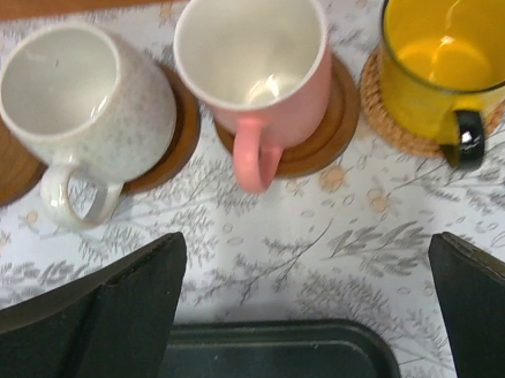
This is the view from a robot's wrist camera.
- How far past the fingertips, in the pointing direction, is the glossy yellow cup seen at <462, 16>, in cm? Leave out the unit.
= 20.0
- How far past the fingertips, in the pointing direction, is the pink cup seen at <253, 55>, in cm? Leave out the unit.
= 18.2
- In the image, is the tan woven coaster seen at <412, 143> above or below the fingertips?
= above
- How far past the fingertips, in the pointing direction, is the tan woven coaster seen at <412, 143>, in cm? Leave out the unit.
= 15.0
